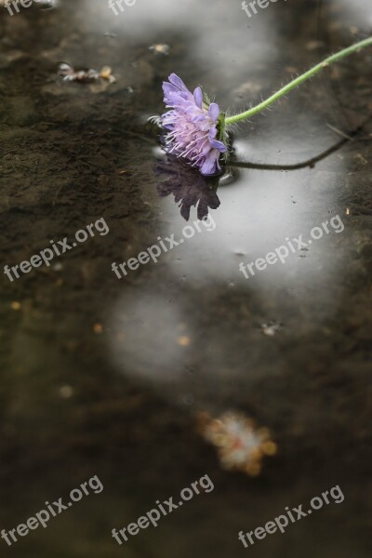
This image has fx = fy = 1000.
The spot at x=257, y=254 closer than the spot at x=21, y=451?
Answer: No.
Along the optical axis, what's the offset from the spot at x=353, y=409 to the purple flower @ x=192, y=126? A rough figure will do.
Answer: My estimate is 44 mm.
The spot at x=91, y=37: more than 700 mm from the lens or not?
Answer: No.
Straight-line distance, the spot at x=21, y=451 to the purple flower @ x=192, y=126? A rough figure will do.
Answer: Around 108 mm, point to point.
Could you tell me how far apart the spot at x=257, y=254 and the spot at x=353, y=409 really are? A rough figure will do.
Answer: Estimated: 52 mm.
